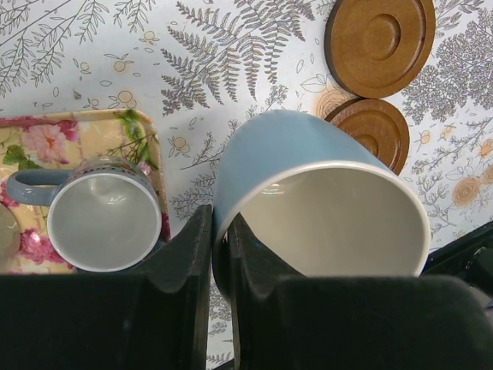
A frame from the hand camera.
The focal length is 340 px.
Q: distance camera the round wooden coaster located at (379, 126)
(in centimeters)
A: 33.4 cm.
